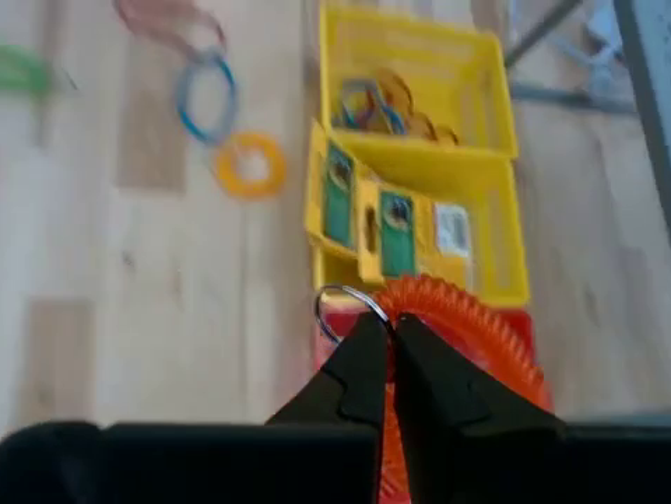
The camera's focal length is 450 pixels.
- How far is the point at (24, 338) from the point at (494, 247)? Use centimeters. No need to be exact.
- 32 centimeters
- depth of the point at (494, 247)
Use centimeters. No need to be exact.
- 34 centimeters
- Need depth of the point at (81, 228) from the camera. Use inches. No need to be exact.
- 12 inches
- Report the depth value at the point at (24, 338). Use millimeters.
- 274 millimeters
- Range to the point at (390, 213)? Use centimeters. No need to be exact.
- 32 centimeters
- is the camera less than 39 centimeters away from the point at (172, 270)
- yes
